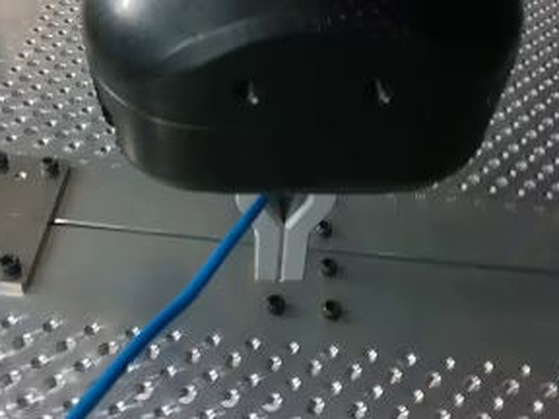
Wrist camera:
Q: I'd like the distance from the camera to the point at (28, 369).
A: I'd say 10.4 in.
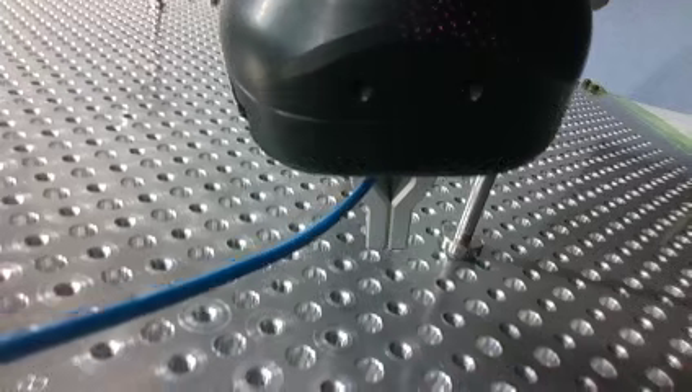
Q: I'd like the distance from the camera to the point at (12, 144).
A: I'd say 8.4 in.
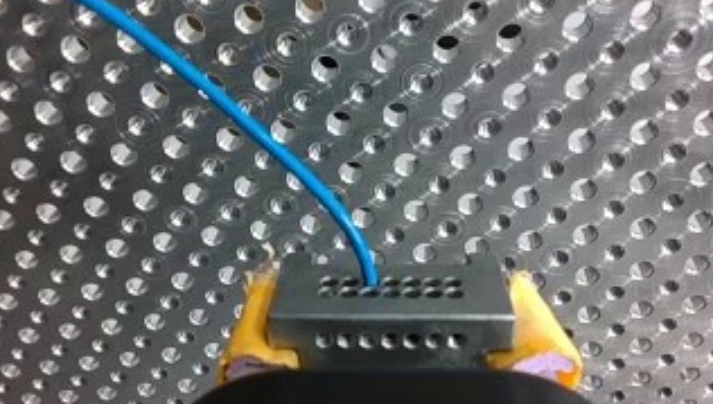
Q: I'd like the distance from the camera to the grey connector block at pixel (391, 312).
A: I'd say 4.5 in.
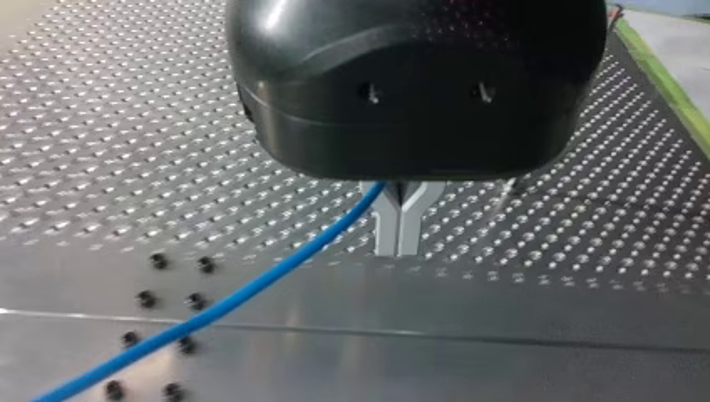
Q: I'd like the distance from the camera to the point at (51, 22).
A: I'd say 21.2 in.
